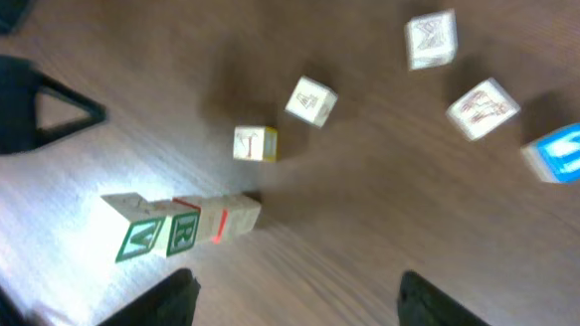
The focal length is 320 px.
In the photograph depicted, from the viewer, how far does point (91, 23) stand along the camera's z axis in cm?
41.9

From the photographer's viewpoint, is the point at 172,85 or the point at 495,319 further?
the point at 172,85

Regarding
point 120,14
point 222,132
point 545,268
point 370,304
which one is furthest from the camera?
point 120,14

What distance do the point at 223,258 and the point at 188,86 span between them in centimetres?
19.1

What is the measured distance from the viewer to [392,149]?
10.98 inches

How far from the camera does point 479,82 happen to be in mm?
256

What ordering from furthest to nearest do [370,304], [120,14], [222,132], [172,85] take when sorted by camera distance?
[120,14] > [172,85] > [222,132] > [370,304]

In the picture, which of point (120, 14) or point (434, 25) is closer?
point (434, 25)

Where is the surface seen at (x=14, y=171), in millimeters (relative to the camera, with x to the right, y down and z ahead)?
(-399, 12, 469)

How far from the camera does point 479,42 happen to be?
257 millimetres

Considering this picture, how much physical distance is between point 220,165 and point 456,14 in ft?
0.84

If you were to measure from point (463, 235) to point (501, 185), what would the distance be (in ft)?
0.16

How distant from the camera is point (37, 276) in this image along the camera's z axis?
446 mm

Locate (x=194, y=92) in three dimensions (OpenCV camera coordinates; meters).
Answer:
(-0.105, -0.077, 0.357)

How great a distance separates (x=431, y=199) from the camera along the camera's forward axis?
0.874ft

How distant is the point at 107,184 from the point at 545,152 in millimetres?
442

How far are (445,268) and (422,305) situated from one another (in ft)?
0.71

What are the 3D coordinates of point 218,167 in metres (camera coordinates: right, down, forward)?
(-0.075, 0.005, 0.343)

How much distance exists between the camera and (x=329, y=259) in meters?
0.30

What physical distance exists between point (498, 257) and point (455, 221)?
4.1cm

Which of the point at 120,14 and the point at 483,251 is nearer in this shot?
the point at 483,251

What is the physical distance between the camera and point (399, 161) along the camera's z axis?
0.908 feet

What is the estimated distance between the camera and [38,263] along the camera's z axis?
44.6 centimetres
